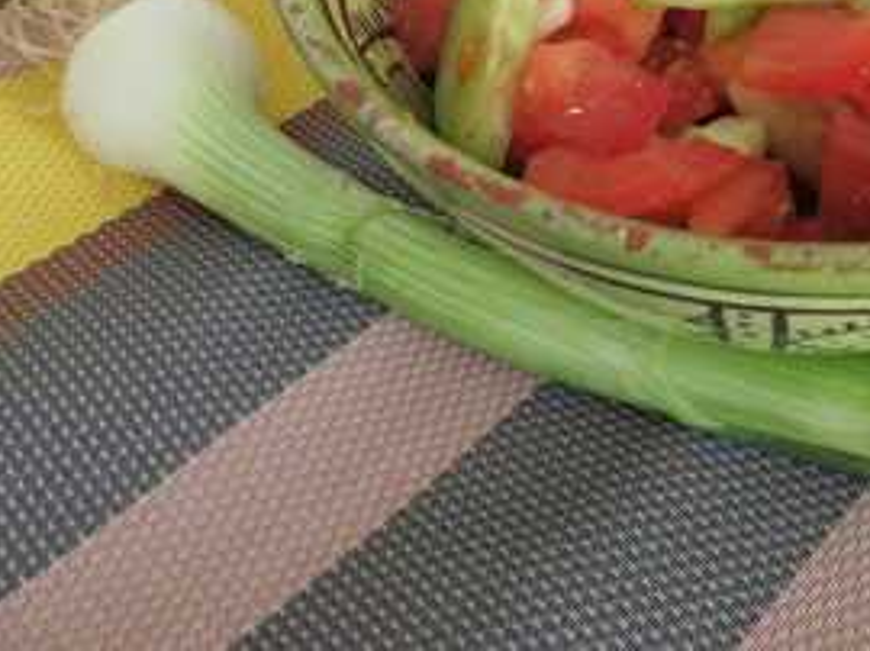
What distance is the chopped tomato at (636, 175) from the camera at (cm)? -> Approx. 40.1 centimeters
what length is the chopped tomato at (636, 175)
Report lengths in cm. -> Approx. 3.4 centimeters
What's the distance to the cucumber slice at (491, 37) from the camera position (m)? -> Approx. 0.415 meters
